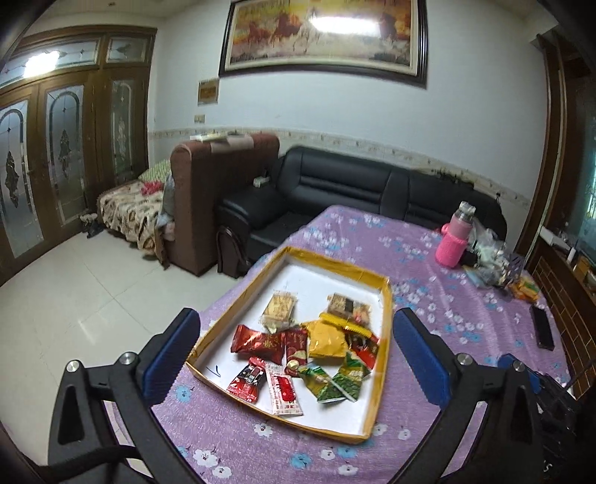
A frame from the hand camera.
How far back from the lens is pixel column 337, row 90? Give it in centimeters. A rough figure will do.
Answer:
149 cm
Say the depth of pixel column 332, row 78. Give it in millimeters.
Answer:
1457 mm
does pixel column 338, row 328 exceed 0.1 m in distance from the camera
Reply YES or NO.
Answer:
YES
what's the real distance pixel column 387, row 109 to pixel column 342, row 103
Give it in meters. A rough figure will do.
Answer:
0.35 m
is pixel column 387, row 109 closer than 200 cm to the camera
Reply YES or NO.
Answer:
YES
